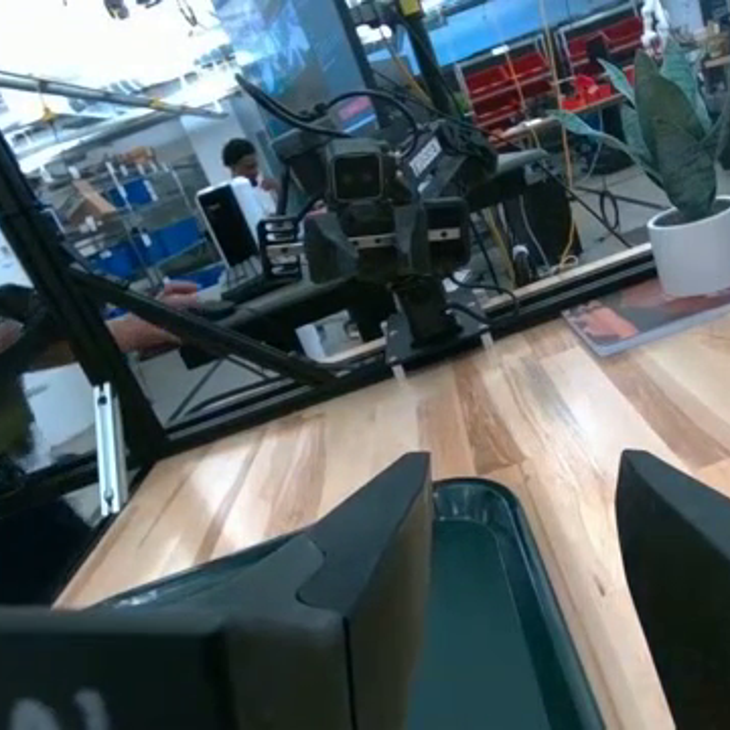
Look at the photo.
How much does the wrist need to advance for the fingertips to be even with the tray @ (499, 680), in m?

0.143

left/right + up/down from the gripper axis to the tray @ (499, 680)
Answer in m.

right by 0.006, then down by 0.189

